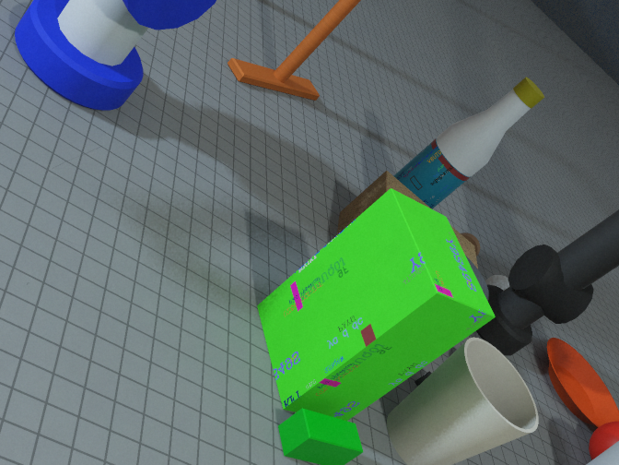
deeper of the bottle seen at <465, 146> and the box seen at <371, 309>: The bottle
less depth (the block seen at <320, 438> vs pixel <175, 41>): The block seen at <320, 438>
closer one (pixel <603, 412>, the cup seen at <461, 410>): The cup seen at <461, 410>
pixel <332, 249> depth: 0.60 m
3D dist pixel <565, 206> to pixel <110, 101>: 1.22 m
